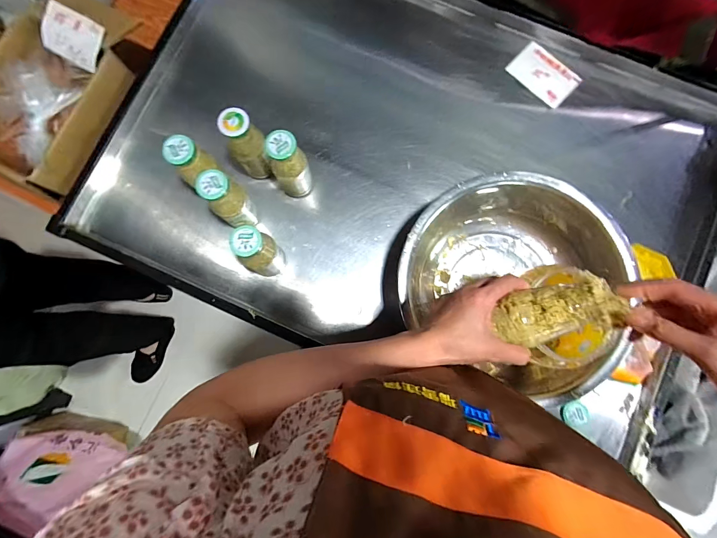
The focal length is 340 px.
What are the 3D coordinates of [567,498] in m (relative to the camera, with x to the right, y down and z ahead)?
(0.111, 0.122, 0.179)

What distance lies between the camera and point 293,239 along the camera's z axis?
696 mm

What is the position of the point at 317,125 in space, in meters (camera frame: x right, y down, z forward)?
(-0.089, -0.312, 0.736)

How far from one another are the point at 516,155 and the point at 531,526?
2.547 feet

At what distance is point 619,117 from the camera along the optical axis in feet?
2.218

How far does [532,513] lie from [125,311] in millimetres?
1663

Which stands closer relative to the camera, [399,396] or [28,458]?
[399,396]

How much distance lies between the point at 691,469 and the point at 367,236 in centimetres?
113.5

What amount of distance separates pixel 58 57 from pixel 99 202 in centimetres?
30.8

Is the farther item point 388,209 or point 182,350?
point 182,350

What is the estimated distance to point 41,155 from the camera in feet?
2.117

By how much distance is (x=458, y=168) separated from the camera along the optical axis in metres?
0.714

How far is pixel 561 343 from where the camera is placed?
0.559 meters

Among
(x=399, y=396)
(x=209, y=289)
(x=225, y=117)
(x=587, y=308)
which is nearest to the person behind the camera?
(x=399, y=396)

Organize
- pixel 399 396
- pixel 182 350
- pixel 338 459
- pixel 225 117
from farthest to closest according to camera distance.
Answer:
pixel 182 350 > pixel 225 117 > pixel 399 396 > pixel 338 459

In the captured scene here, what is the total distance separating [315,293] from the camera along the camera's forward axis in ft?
2.272

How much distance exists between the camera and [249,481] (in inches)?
7.54

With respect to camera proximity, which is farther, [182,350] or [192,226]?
[182,350]

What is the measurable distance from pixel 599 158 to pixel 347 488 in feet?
2.683

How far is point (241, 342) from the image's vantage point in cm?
161.0

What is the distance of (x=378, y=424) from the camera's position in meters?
0.192

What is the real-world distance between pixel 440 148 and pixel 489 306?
48.2 cm

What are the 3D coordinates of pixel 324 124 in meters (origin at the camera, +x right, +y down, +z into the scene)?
(-0.074, -0.316, 0.740)
